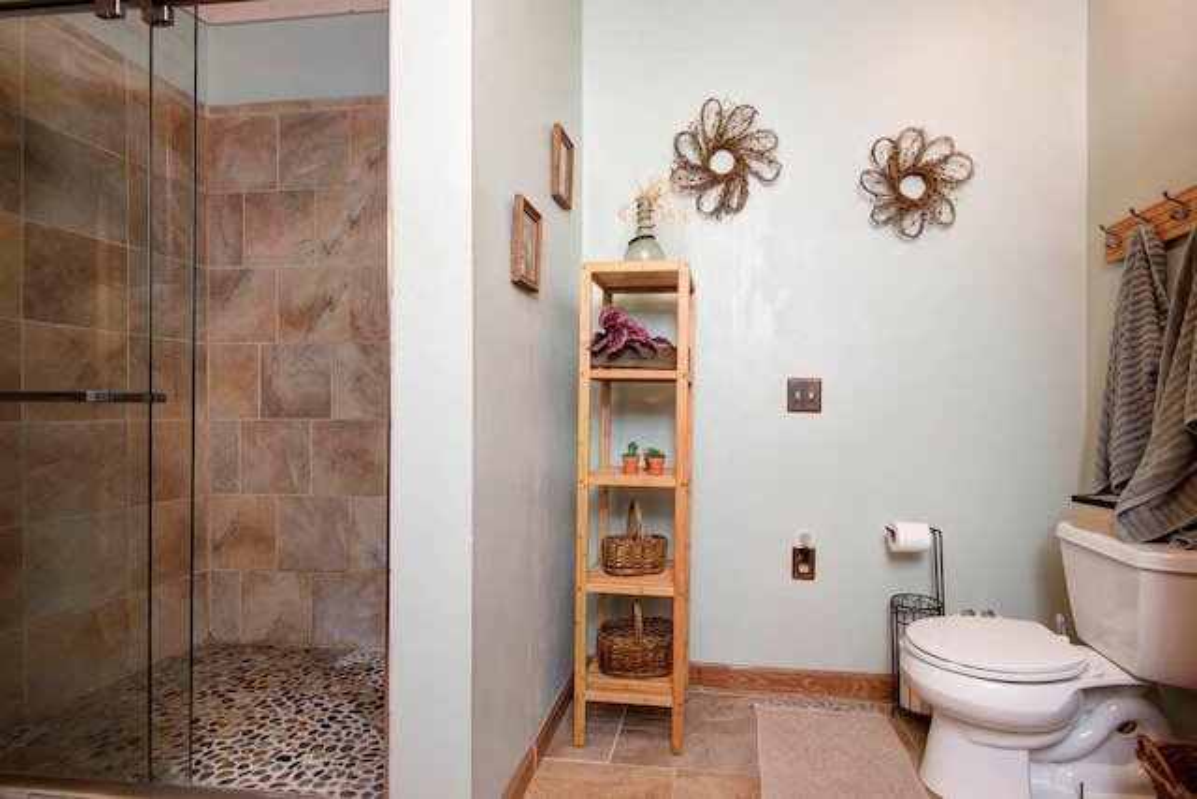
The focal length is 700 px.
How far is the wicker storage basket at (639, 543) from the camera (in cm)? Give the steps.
Opposite edges: (633, 499), (633, 576)
Physical span: about 23.4 cm
Span in pixels = 576 - 499 = 77 px
Distance = focal length * physical span / span in pixels = 700 * 23.4 / 77 = 212.7 cm
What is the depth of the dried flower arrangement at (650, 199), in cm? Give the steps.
Opposite edges: (618, 210), (690, 210)
Physical span: about 23.1 cm
Span in pixels = 690 - 618 = 72 px
Distance = focal length * physical span / span in pixels = 700 * 23.1 / 72 = 224.6 cm
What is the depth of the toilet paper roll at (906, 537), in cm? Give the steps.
Opposite edges: (885, 537), (933, 537)
Physical span: about 15.5 cm
Span in pixels = 933 - 885 = 48 px
Distance = focal length * physical span / span in pixels = 700 * 15.5 / 48 = 226.0 cm
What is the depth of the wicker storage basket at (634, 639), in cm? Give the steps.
Opposite edges: (636, 599), (635, 678)
Physical span: about 24.1 cm
Span in pixels = sqrt((636 - 635)^2 + (678 - 599)^2) = 79 px
Distance = focal length * physical span / span in pixels = 700 * 24.1 / 79 = 213.5 cm
